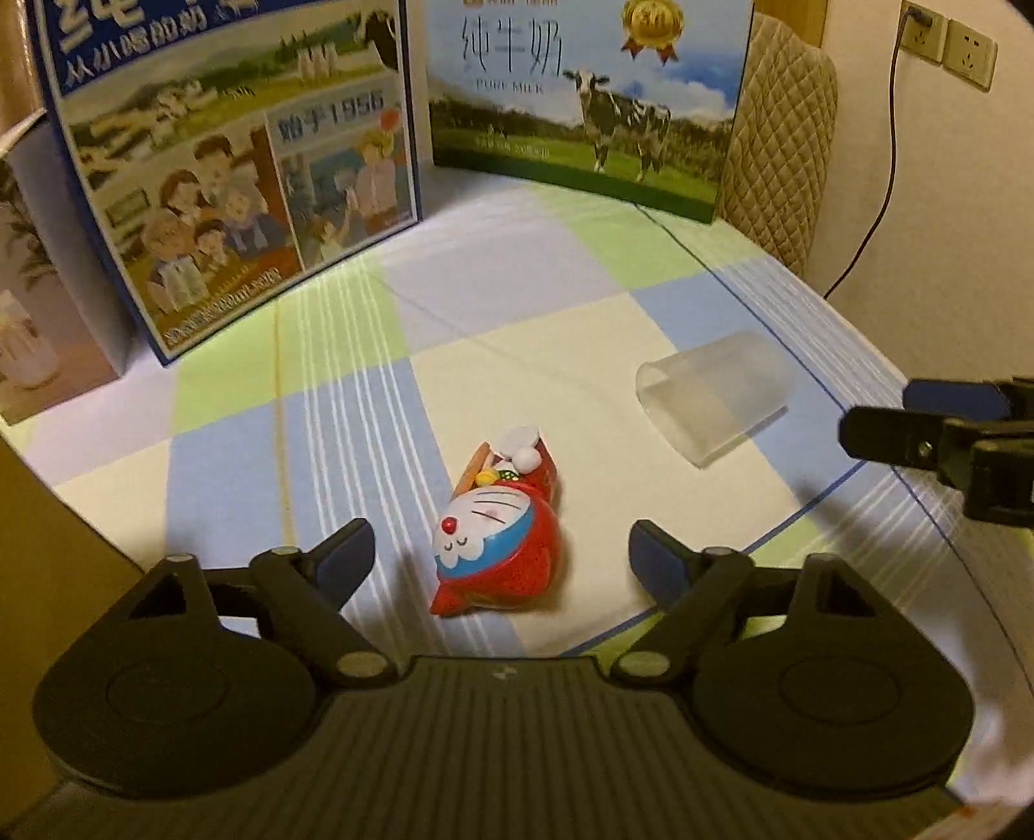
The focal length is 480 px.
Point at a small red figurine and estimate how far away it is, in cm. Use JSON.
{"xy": [497, 535], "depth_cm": 14.8}
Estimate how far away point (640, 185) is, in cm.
36.5
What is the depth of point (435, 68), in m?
0.35
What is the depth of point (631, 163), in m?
0.35
